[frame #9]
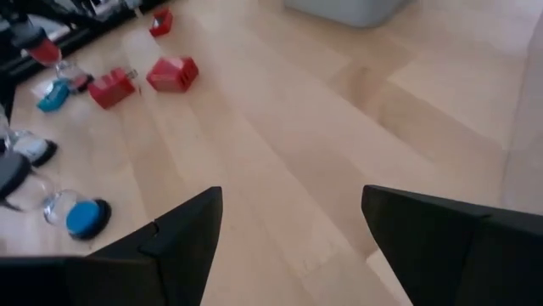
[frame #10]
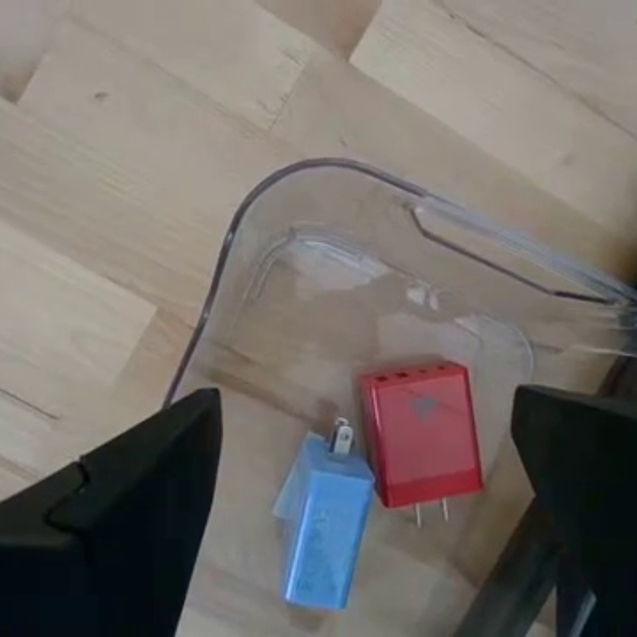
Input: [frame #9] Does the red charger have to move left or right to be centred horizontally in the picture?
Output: Right.
